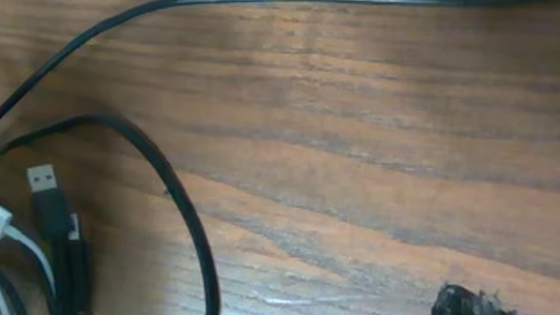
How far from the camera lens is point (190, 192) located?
0.26m

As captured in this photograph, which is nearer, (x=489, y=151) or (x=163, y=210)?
(x=489, y=151)

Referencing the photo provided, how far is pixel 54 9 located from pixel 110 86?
5.6cm

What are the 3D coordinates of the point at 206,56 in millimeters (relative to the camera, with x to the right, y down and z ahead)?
(-34, -46, 262)

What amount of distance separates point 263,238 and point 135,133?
0.08 metres

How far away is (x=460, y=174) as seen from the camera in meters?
0.23

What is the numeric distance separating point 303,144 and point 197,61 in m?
0.06

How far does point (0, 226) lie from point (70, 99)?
71 millimetres

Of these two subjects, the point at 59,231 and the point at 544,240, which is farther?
the point at 59,231

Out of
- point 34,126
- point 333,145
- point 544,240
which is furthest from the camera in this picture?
point 34,126

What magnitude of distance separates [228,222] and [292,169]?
0.118 feet

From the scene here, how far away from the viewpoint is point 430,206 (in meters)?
0.23

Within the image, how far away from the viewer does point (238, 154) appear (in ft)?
0.83

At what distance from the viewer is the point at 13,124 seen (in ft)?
0.93

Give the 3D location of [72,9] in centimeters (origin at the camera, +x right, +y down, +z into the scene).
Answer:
(-10.6, -7.6, 28.1)

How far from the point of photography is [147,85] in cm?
26.7

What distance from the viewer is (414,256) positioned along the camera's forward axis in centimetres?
23.3

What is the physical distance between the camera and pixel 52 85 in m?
0.28

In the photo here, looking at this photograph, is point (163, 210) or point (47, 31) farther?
point (47, 31)

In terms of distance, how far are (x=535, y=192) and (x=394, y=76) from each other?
6.5 centimetres

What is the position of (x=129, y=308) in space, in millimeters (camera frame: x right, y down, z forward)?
(-68, 69, 256)

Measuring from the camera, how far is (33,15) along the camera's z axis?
28.7cm

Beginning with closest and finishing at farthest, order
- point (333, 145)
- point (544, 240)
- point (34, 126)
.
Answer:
point (544, 240) → point (333, 145) → point (34, 126)
